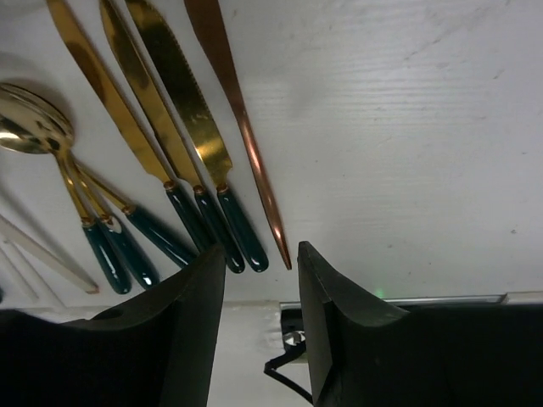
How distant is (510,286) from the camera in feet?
0.975

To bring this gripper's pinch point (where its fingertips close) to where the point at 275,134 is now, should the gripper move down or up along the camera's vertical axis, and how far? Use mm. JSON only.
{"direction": "up", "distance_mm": 60}

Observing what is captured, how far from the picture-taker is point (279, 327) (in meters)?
0.337

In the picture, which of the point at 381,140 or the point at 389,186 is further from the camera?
the point at 389,186

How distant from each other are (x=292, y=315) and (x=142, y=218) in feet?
0.579

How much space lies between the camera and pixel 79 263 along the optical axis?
272 millimetres

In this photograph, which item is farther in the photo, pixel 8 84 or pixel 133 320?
pixel 8 84

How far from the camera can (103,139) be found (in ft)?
0.634

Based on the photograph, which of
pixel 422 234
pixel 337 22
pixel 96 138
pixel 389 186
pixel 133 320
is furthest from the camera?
pixel 422 234

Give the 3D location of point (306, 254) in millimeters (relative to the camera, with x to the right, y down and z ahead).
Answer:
(12, 18, 122)

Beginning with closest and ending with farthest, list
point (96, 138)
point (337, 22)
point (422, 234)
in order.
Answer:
1. point (337, 22)
2. point (96, 138)
3. point (422, 234)

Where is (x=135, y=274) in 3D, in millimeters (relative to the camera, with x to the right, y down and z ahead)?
(-110, 54, 266)

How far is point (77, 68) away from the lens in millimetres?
165

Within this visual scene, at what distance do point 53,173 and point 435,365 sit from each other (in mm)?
239

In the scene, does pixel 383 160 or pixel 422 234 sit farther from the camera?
pixel 422 234

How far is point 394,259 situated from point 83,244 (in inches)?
9.63

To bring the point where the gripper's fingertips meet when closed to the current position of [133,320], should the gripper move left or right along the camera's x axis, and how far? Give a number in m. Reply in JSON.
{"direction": "left", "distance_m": 0.023}

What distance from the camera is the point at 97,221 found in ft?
0.772

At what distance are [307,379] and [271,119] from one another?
1.169 ft

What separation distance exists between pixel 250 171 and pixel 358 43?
94 mm

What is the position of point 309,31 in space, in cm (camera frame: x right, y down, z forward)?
(1.7, -8.1, 15.5)

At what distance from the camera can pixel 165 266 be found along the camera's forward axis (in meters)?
0.271

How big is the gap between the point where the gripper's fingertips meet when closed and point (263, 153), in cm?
7.2

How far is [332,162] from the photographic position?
0.205 metres

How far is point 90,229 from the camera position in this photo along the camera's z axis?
23.4cm

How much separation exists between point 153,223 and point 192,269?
14.3 centimetres

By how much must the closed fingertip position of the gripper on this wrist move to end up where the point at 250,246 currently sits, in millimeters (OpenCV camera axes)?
(-11, 10, 97)
